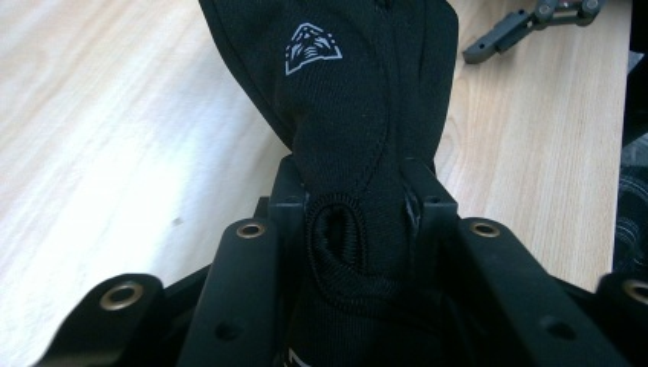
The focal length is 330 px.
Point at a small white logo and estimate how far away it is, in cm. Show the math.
Location: (311, 48)
Edge pixels: (286, 52), (332, 37)
Span in the image = √((332 - 286)² + (52 - 37)²) = 48 px
Physical span ≈ 1.5 cm
Depth = focal length · physical span / span in the image = 330 · 1.5 / 48 = 10.3 cm
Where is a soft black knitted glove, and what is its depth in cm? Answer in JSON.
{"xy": [341, 64], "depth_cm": 9.8}
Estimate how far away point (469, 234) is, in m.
0.074
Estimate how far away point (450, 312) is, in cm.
7.4
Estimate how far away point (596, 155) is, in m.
0.223
